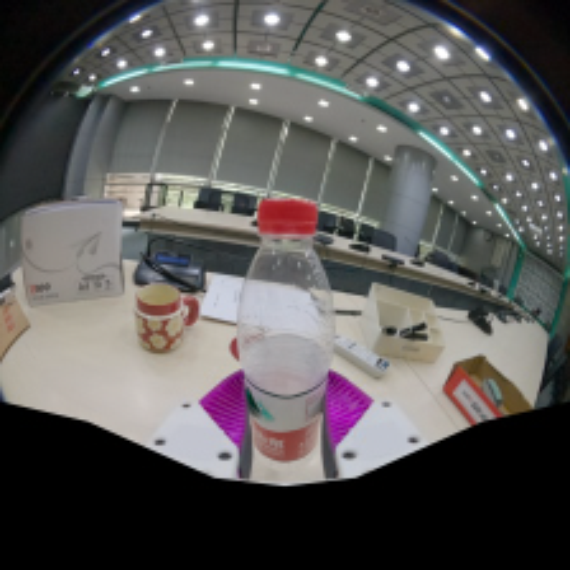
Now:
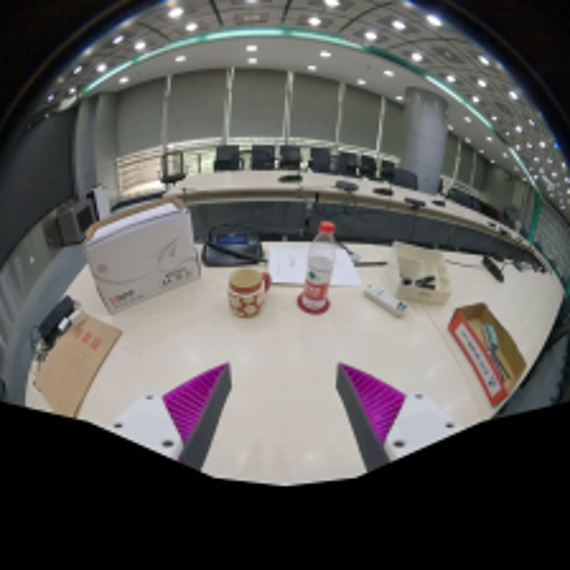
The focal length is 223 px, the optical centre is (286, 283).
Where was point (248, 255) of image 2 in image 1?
[186, 281]
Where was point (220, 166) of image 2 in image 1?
[199, 206]
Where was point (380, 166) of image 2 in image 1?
[359, 230]
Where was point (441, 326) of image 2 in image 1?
[434, 389]
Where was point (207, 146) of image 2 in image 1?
[192, 184]
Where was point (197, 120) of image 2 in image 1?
[188, 155]
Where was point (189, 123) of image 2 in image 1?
[180, 156]
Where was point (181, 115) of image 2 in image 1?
[175, 146]
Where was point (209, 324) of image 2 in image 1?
[107, 348]
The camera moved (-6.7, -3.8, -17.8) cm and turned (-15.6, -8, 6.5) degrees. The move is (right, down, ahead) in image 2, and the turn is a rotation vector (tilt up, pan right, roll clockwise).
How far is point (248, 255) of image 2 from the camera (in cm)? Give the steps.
In image 1: (186, 281)
Lens distortion: too large to triangulate
Estimated depth ≈ 72.0 cm
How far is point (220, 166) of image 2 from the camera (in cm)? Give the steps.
In image 1: (199, 206)
Lens distortion: too large to triangulate
Estimated depth ≈ 396.5 cm
